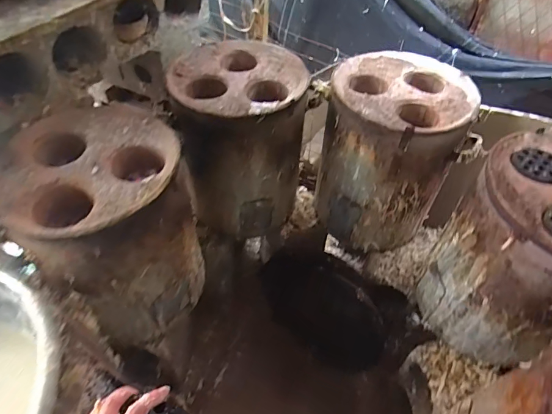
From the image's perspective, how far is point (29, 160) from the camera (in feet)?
2.584

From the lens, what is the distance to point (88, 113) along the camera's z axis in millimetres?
872

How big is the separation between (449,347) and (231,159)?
762mm

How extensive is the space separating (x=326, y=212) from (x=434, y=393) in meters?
0.561

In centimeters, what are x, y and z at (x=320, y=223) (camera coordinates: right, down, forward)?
(14.8, 5.5, 127.1)

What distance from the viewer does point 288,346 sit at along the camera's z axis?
51.84 inches

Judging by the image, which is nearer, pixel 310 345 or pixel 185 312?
pixel 185 312

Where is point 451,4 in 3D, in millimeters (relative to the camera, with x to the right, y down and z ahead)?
(710, -818, 1560)

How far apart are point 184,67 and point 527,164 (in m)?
0.851

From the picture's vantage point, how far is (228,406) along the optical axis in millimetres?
1254

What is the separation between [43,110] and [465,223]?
1.012 m

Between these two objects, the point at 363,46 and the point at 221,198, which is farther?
the point at 363,46

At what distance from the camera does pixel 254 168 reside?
1.022 meters

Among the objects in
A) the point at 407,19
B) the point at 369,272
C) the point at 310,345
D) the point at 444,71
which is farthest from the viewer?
the point at 407,19

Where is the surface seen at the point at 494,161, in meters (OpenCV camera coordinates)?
(0.459, -0.096, 0.812)

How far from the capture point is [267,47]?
1092 mm

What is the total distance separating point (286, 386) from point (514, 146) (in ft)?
3.203

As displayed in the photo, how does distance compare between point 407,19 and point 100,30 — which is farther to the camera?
point 407,19

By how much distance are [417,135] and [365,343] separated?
0.741 metres

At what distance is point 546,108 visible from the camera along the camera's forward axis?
1481 mm

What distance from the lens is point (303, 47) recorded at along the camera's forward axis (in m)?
1.742

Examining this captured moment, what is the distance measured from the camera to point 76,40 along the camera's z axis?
96.0cm

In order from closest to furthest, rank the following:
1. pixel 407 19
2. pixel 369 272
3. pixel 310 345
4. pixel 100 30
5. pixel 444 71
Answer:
1. pixel 100 30
2. pixel 444 71
3. pixel 369 272
4. pixel 310 345
5. pixel 407 19
